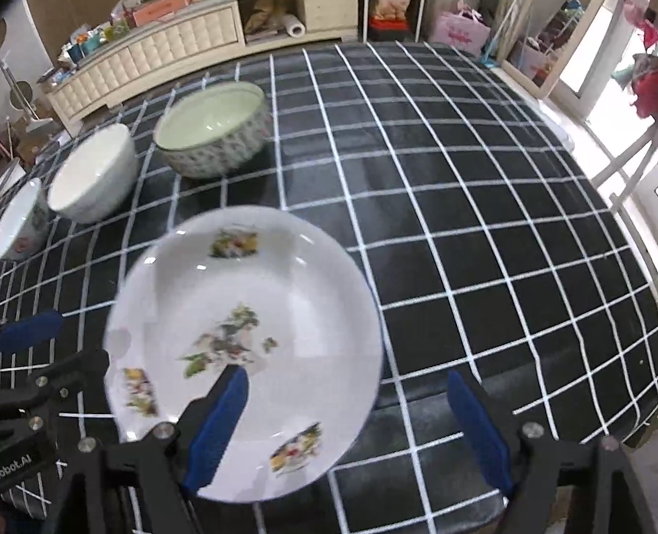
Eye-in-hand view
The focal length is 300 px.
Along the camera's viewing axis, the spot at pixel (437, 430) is 154 mm out.
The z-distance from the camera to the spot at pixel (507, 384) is 162 mm.
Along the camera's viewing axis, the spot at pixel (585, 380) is 153 mm out.
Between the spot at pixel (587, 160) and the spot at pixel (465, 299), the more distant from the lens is the spot at pixel (587, 160).
